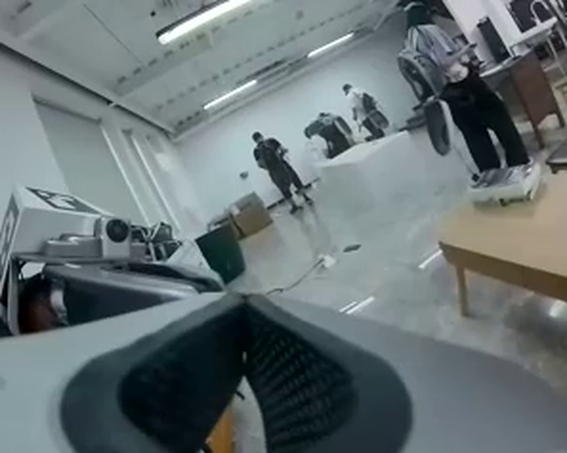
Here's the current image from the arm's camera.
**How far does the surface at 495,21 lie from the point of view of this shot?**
321.9 centimetres or so.

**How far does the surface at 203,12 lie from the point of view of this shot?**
210.5 centimetres or so.

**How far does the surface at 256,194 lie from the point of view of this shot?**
529.9 centimetres or so.

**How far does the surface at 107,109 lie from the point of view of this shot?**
309.3 centimetres or so.

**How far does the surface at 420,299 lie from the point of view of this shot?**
160.2 centimetres or so.

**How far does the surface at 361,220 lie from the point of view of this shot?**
321.4 centimetres or so.

